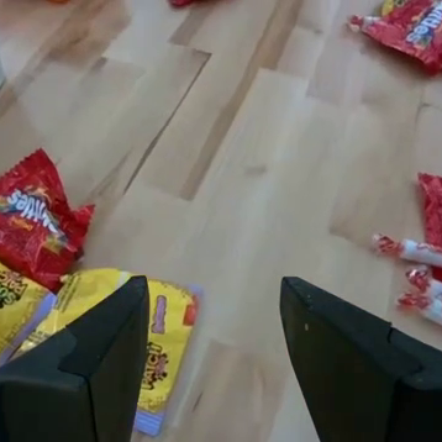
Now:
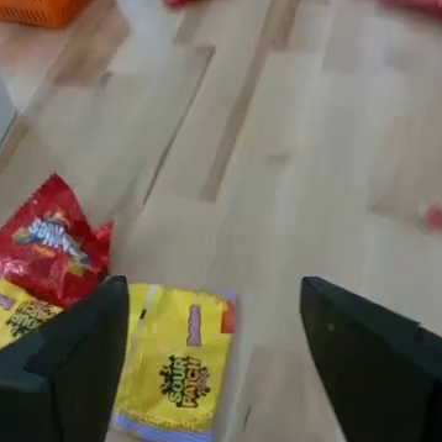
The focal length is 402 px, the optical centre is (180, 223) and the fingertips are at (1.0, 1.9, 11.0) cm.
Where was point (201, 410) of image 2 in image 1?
[157, 392]
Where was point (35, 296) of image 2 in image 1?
[7, 266]
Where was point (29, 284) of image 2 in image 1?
[2, 253]
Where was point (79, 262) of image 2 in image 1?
[57, 239]
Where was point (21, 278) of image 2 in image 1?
out of view
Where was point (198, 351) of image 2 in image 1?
[160, 338]
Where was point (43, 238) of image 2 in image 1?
[22, 211]
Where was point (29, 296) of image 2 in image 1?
[1, 265]
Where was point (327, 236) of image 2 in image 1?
[290, 249]
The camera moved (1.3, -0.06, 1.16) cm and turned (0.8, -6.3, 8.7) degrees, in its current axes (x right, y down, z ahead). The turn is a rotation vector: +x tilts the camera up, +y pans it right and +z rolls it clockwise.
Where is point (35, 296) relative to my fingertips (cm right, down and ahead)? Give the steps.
Same point in image 1: (7, 266)
Lens distortion: small
Without the rotation = (7, 266) rotated by (-0.8, 6.3, -8.7) degrees = (65, 291)
Shift in x = 65 − 35 = 30 px
Pixels from centre = 65 − 180 = -115 px
Depth = (focal length × move right − pixels from centre × move ahead) / shift = (402 × 1.3 − (-115) × 1.16) / 30 = (522.6 − (-133.4)) / 30 = 656 / 30 = 21.9 cm
Right of the camera = (x − centre x) × depth / focal length = (35 − 180) × 21.9 / 402 = -7.9 cm
Down from the camera = (y − centre y) × depth / focal length = (296 − 223) × 21.9 / 402 = 4.0 cm
Offset = (right, down, depth) − fingertips = (-7.9, 4.0, 21.9) − (1.0, 1.9, 11.0) = (-8.9, 2.1, 10.9) cm
Would the fingertips close on that exact spot? no
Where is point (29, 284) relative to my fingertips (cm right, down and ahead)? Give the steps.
Same point in image 1: (2, 253)
Lens distortion: small
Without the rotation = (2, 253) rotated by (-0.8, 6.3, -8.7) degrees = (59, 280)
Shift in x = 59 − 29 = 30 px
Pixels from centre = 59 − 180 = -121 px
Depth = (focal length × move right − pixels from centre × move ahead) / shift = (402 × 1.3 − (-121) × 1.16) / 30 = (522.6 − (-140.36)) / 30 = 662.96 / 30 = 22.1 cm
Right of the camera = (x − centre x) × depth / focal length = (29 − 180) × 22.1 / 402 = -8.3 cm
Down from the camera = (y − centre y) × depth / focal length = (284 − 223) × 22.1 / 402 = 3.4 cm
Offset = (right, down, depth) − fingertips = (-8.3, 3.4, 22.1) − (1.0, 1.9, 11.0) = (-9.3, 1.5, 11.1) cm
Would the fingertips close on that exact spot? no
